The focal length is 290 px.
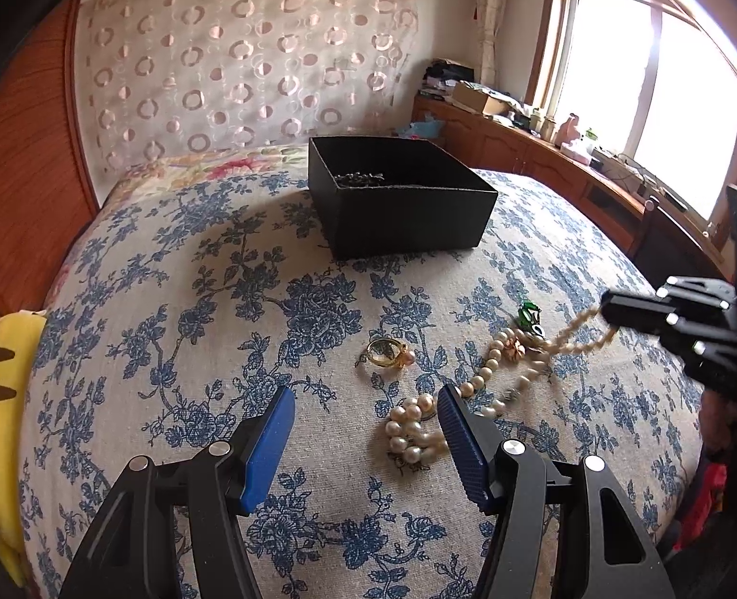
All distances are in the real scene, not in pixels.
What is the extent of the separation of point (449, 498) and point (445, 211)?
181mm

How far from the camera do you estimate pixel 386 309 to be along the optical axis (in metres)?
0.182

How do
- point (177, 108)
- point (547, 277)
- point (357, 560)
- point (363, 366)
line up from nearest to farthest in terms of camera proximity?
point (357, 560) < point (363, 366) < point (547, 277) < point (177, 108)

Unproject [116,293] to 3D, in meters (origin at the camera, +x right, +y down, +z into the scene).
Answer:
(-0.194, -0.008, 0.164)

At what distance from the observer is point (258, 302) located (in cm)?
17.4

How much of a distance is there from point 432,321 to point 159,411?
0.549 feet

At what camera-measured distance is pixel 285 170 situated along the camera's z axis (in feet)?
1.033

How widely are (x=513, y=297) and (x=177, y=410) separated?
0.766 ft

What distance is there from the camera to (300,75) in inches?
59.15

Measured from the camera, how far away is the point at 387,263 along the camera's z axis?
0.214 metres

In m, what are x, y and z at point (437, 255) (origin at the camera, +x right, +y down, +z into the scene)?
(0.055, -0.035, 0.228)

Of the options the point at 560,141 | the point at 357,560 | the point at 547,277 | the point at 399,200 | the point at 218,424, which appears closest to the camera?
the point at 357,560

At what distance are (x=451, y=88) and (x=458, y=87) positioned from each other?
0.432 ft

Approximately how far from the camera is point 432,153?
0.274 m

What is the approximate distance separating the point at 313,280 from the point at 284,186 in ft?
0.509

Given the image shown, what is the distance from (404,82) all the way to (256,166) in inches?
59.39

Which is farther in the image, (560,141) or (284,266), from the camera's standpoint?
(560,141)

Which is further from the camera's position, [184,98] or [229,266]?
[184,98]

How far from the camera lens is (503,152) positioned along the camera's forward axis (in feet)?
4.497

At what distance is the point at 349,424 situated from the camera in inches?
5.07

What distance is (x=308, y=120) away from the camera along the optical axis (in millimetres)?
1774

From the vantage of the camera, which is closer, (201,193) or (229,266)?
(229,266)

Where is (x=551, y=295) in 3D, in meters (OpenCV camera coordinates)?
(0.155, -0.005, 0.215)
